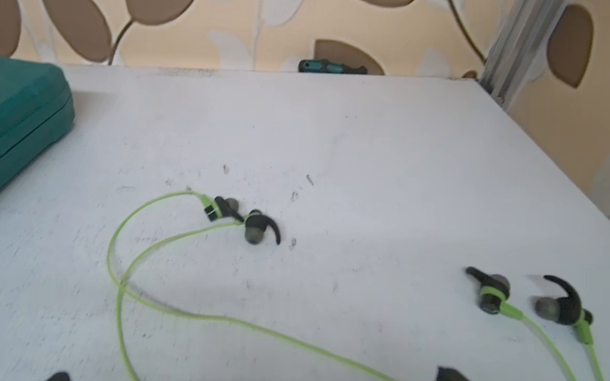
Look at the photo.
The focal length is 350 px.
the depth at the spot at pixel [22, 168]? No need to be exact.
~26 cm.

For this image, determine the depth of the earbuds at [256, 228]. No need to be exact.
~24 cm.

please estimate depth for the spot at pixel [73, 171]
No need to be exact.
~27 cm.

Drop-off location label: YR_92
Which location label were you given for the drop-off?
YR_92

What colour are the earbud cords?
Lime green.

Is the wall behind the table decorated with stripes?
No, it has a leaf pattern.

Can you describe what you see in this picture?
Two sets of corded earbuds lie on a scuffed white surface, with a case at the left edge and a small tool at the back by a leaf-patterned wall.

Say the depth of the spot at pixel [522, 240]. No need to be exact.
~28 cm.

